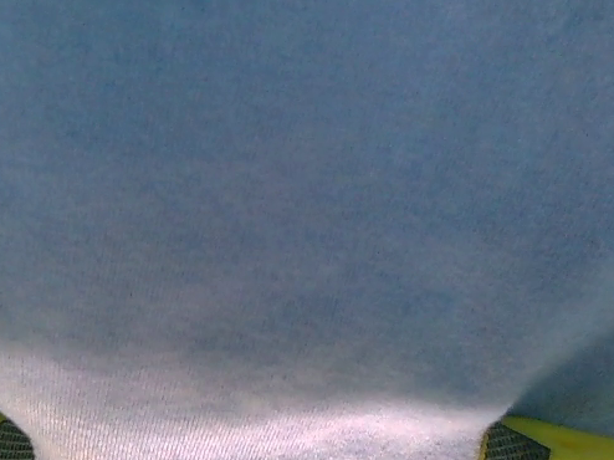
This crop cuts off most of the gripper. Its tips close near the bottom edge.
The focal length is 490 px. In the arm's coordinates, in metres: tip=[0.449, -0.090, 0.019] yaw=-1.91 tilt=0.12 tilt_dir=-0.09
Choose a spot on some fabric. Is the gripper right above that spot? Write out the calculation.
Fabric: pixel (254, 229)
Spot straight below the gripper: (251, 438)
Gap right in the image ≈ 0.000 m
Gap up in the image ≈ 0.042 m
Image right, in the arm's axes = (cos(yaw), sin(yaw)) = (cos(-1.91), sin(-1.91)) = (-0.333, -0.943)
Image up, in the arm's axes = (-sin(yaw), cos(yaw)) = (0.943, -0.333)
Move = gap right × image right + gap up × image up = 0.000 × (-0.333, -0.943) + 0.042 × (0.943, -0.333) = (0.040, -0.014) m
Goal = tip + move = (0.449, -0.090) + (0.040, -0.014) = (0.489, -0.104) m
Length of the move = √(0.040² + (-0.014)²) = 0.042 m
Lined up (within 0.02 m)? 0.042 ≥ 0.02, so no
